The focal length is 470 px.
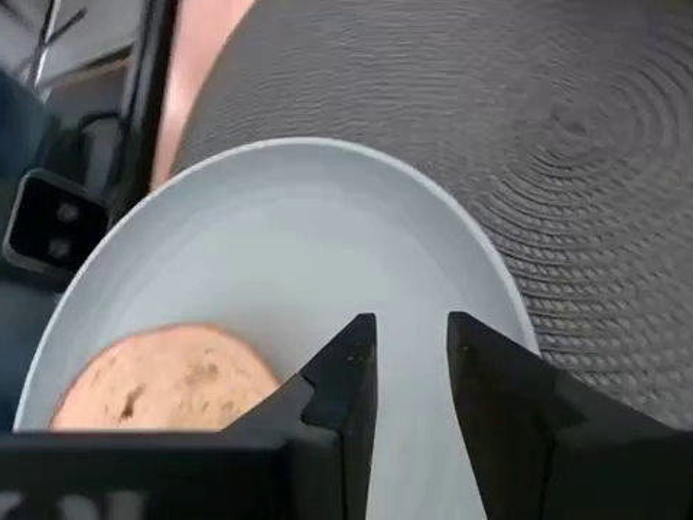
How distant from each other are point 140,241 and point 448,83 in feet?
0.486

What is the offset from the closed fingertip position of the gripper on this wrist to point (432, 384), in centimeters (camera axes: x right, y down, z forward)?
(1.3, 2.2, 4.2)

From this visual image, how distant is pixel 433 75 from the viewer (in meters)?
0.200

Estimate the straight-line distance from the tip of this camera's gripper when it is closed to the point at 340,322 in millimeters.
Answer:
66

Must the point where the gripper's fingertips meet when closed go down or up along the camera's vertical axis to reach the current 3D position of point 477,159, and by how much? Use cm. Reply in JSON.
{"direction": "up", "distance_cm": 5.7}

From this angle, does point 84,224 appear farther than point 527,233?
Yes

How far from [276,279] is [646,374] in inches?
5.18

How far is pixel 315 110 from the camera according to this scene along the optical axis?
22.2cm

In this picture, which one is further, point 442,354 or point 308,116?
point 308,116

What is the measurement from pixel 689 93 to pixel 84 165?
0.278 metres

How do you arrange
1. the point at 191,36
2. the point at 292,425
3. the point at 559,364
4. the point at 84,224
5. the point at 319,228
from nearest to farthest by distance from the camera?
the point at 292,425
the point at 559,364
the point at 319,228
the point at 84,224
the point at 191,36

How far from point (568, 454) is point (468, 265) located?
0.105 meters

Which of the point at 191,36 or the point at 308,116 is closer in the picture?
the point at 308,116

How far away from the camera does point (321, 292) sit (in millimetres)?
180

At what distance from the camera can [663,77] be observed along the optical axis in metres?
0.159

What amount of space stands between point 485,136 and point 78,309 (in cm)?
18.6

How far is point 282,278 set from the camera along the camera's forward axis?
0.189m

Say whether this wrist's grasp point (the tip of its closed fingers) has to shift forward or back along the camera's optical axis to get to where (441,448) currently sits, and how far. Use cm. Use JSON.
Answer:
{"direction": "forward", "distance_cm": 3.3}

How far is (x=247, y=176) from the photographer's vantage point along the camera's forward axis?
20.0 centimetres

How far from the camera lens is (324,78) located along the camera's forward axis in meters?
0.228

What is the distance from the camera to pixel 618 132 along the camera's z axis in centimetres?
15.9

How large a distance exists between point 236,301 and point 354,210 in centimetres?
6.2

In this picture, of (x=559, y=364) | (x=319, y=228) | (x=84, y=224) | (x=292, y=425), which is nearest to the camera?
(x=292, y=425)

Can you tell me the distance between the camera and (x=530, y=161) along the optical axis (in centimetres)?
16.9

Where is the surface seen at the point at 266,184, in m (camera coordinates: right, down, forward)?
(-0.034, -0.032, 0.199)

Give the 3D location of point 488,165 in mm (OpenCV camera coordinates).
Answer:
(54, -36, 175)

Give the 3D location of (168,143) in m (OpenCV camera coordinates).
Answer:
(-0.098, -0.064, 0.262)
